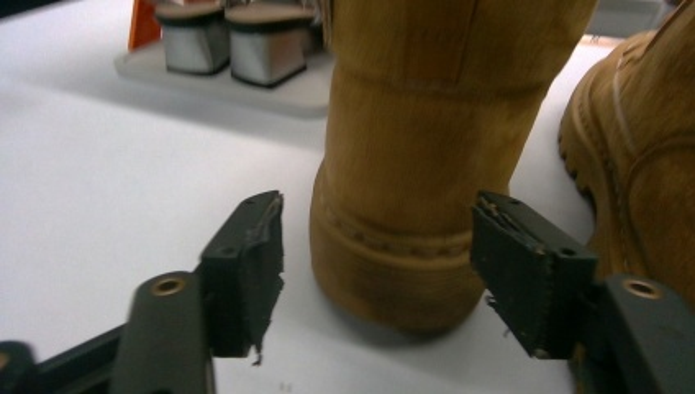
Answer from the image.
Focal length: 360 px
camera proximity the surface at <282, 184> vs the surface at <349, 206>:
surface at <349, 206>
camera depth of the surface at <345, 263> (centimetres):
14.1
farther from viewpoint the surface at <440, 317> vs the surface at <587, 256>:
surface at <440, 317>
range to the surface at <523, 279> (centimetres):
7.4
camera-to-surface at <458, 343> distance (centimetres):
15.1
